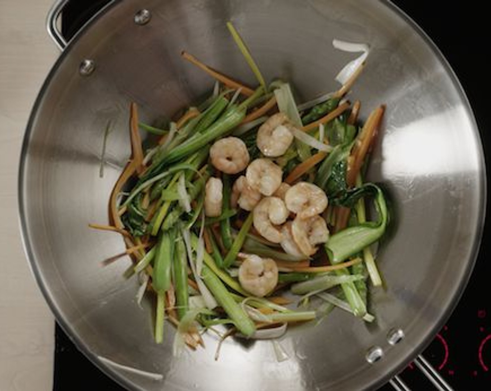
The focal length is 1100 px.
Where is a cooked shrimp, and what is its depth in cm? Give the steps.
Location: (270, 218)
Edge pixels: (269, 241), (270, 197)
Apparent span = sqrt((270 - 269)^2 + (241 - 197)^2) = 44 px
True span ≈ 3.3 cm
Distance = focal length * true span / apparent span = 1100 * 3.3 / 44 = 82.5 cm
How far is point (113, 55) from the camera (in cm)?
81.2
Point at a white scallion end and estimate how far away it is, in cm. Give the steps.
Location: (196, 274)
Edge pixels: (182, 230), (211, 309)
Apparent span = sqrt((211 - 182)^2 + (309 - 230)^2) = 84 px
True span ≈ 6.4 cm
Distance = focal length * true span / apparent span = 1100 * 6.4 / 84 = 83.8 cm
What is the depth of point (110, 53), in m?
0.809
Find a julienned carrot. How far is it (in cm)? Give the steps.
Location: (358, 161)
Edge pixels: (335, 231), (377, 107)
Apparent span = sqrt((377 - 335)^2 + (231 - 107)^2) = 131 px
True span ≈ 10.1 cm
Distance = focal length * true span / apparent span = 1100 * 10.1 / 131 = 84.8 cm
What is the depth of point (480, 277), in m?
0.884
